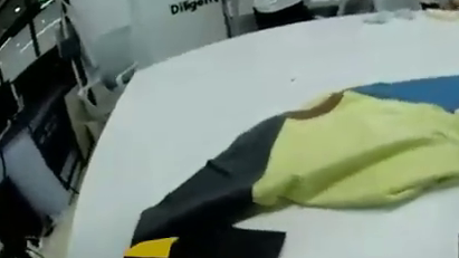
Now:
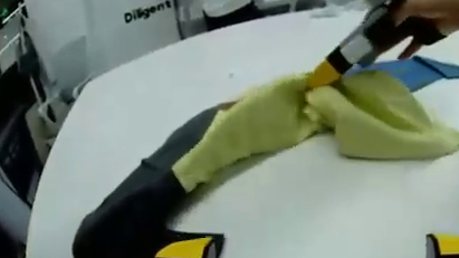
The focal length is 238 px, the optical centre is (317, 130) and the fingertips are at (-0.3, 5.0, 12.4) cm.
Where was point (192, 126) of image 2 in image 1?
[260, 132]
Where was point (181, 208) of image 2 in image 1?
[247, 209]
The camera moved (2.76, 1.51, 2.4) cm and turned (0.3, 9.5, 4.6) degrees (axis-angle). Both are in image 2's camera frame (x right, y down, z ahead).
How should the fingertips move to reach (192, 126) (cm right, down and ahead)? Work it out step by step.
Match in image 1: (260, 132)
Lens distortion: too large to triangulate
Depth ~ 29.3 cm
Right of the camera ~ -17.1 cm
Down from the camera ~ -0.5 cm
Offset = (right, down, depth) - fingertips = (-17.1, -0.5, 29.3) - (-0.3, 5.0, 12.4) = (-16.8, -5.5, 16.9) cm
Between the fingers? no
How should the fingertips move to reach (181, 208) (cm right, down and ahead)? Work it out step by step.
Match in image 1: (247, 209)
Lens distortion: too large to triangulate
Depth ~ 20.0 cm
Right of the camera ~ -13.6 cm
Down from the camera ~ 7.8 cm
Offset = (right, down, depth) - fingertips = (-13.6, 7.8, 20.0) - (-0.3, 5.0, 12.4) = (-13.3, 2.8, 7.6) cm
Between the fingers? no
